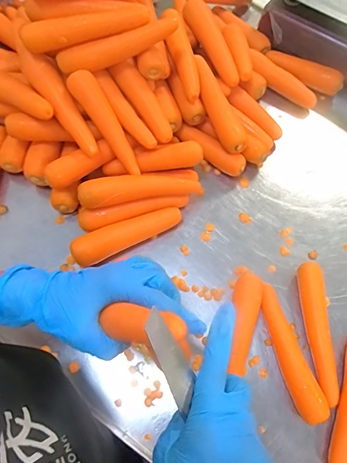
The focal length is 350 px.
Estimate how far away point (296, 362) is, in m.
0.486
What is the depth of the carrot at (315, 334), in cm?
51.9
